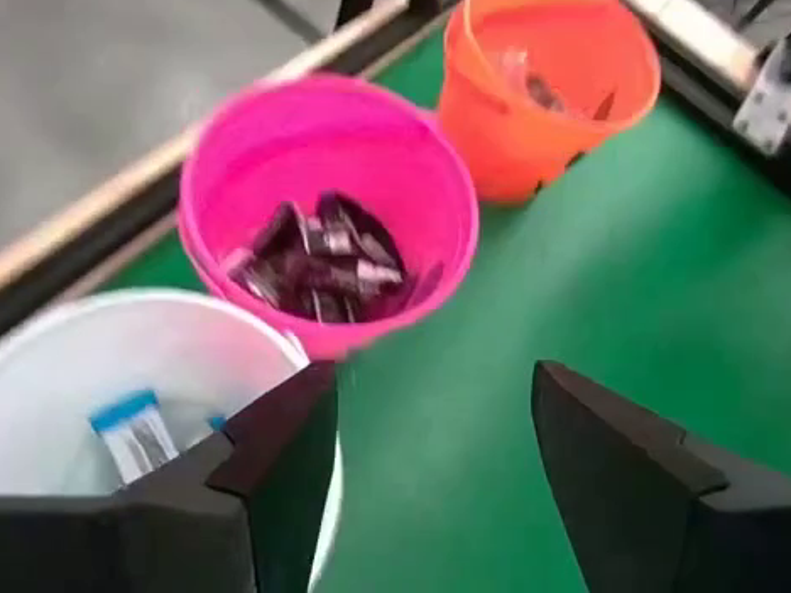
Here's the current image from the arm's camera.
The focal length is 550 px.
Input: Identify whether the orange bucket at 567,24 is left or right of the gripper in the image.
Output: right
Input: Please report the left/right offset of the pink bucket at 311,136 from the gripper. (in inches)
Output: 2.3 inches left
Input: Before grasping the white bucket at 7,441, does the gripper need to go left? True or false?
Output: true
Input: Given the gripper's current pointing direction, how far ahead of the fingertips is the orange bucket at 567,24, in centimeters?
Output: 37.3 centimeters
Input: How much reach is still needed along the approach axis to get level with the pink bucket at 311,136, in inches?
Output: 9.4 inches
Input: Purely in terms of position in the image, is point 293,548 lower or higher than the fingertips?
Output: lower
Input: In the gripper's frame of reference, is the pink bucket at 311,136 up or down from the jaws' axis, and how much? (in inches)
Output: 1.3 inches up
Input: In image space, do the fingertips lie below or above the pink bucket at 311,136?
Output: below
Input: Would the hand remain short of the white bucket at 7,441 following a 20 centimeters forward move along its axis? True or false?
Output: false
